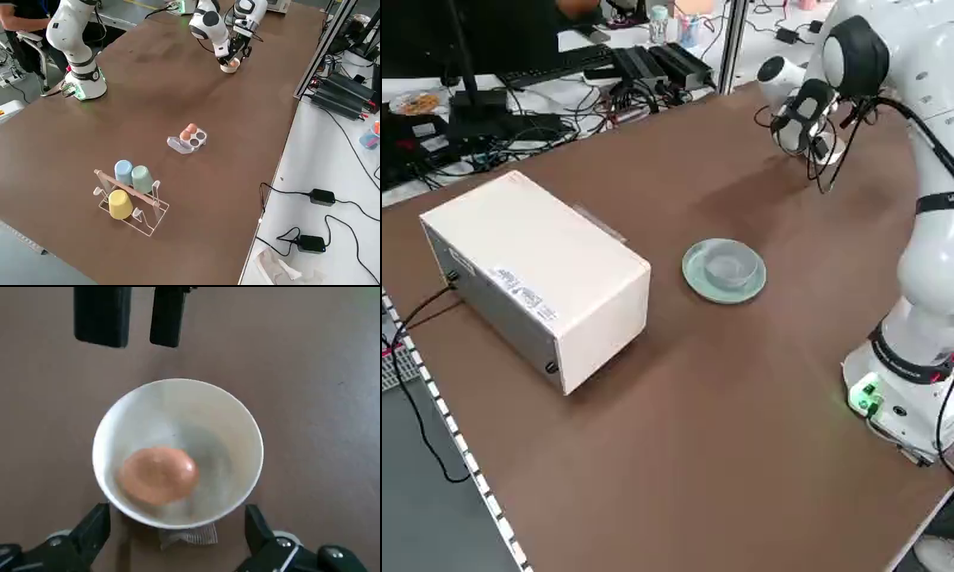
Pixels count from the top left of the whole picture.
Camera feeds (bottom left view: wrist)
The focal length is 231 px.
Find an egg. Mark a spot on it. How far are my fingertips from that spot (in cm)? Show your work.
Where the fingertips would meet: at (178, 507), depth: about 15.6 cm
Egg: at (158, 473), depth: about 16.3 cm
Ahead = object depth - fingertip depth = 16.3 - 15.6 = 0.7 cm
Right of the fingertips: about -1.5 cm
Down from the fingertips: about -2.2 cm
Straight-line distance = sqrt(ahead^2 + right^2 + down^2) = sqrt(0.7^2 + (-1.5)^2 + (-2.2)^2) = 2.8 cm
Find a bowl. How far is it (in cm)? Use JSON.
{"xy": [178, 405], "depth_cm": 18.7}
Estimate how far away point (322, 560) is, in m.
0.09
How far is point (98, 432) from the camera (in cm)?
15.0
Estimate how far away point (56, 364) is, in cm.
25.5
